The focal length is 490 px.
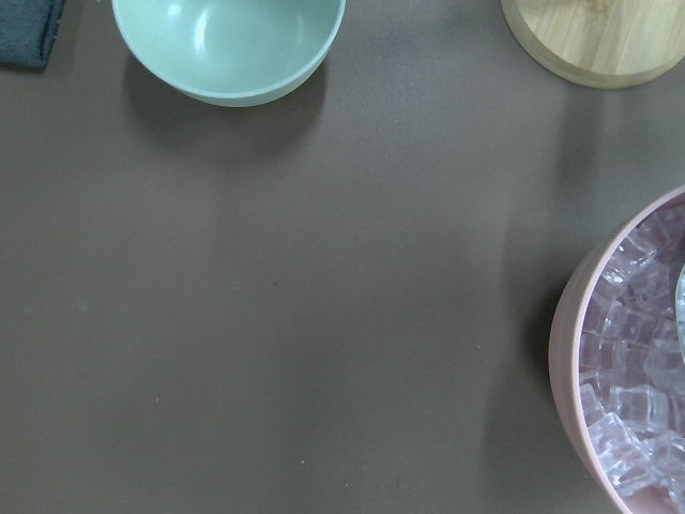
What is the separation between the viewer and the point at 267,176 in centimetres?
33.3

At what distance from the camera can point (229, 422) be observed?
0.32 m

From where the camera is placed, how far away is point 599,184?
34.0 cm

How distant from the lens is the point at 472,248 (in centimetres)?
33.3

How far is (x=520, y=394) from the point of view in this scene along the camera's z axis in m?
0.32

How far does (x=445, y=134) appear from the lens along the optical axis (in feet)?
1.12

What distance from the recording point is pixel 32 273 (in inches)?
12.63

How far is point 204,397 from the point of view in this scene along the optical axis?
1.041 feet

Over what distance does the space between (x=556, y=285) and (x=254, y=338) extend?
0.20 m

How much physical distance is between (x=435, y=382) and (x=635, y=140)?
218mm

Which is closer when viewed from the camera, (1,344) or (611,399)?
(611,399)

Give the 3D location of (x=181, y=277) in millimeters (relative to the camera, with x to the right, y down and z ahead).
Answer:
(-106, 15, 324)

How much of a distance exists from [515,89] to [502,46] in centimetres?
3.2

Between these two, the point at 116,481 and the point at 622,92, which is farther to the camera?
the point at 622,92

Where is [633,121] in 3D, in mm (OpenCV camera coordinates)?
(203, -94, 346)

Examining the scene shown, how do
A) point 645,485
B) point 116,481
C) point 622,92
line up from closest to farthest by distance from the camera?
1. point 645,485
2. point 116,481
3. point 622,92

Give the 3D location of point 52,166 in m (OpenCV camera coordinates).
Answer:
(-0.193, -0.059, 0.328)

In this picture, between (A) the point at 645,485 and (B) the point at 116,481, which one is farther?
(B) the point at 116,481

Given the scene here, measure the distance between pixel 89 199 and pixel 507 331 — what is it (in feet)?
0.95

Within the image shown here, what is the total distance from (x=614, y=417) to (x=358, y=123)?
234 mm

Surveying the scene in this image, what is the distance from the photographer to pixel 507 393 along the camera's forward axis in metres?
0.32

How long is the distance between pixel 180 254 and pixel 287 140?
104 mm

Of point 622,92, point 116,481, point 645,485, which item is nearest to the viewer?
point 645,485
